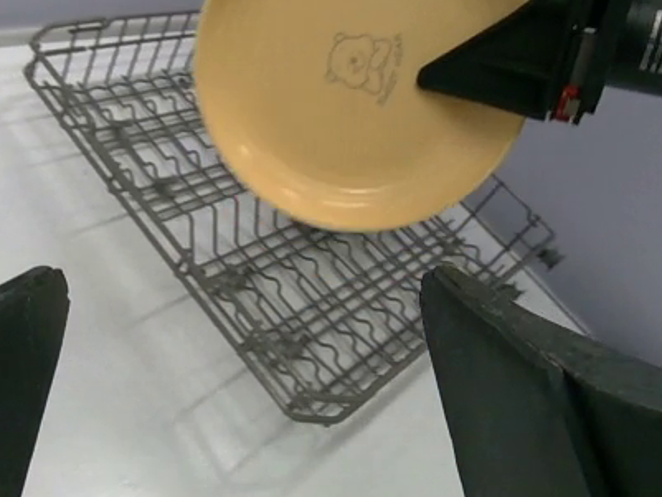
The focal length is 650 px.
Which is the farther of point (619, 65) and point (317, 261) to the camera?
point (317, 261)

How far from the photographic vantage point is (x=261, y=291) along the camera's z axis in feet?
2.011

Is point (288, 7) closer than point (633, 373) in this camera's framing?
No

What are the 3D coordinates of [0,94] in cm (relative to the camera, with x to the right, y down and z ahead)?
(-33.2, -15.4, 61.1)

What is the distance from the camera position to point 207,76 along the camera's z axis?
1.200 ft

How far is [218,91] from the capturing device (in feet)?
1.218

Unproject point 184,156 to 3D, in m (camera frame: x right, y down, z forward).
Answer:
(-0.158, -0.099, 0.677)

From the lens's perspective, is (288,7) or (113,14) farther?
(113,14)

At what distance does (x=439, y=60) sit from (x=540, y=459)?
11.93 inches

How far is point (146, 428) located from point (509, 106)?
34.0 cm

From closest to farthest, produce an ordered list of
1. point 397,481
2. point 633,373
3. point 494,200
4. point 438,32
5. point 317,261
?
point 633,373, point 438,32, point 397,481, point 317,261, point 494,200

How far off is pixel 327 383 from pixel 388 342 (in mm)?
94

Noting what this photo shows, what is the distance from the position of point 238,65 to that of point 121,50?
436 millimetres

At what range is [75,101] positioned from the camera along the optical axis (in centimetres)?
62.6

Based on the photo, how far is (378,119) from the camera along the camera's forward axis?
38.0cm

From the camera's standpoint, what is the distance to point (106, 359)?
19.57 inches

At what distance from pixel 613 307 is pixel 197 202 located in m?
0.549

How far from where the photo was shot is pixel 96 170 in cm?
59.1

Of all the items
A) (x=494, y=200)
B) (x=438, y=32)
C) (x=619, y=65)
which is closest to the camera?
(x=619, y=65)

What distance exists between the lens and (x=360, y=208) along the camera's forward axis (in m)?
0.392

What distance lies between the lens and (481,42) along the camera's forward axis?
1.160 feet

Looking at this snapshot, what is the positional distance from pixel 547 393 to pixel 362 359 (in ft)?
1.746

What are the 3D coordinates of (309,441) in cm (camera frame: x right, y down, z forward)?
(-1.9, 15.9, 54.7)
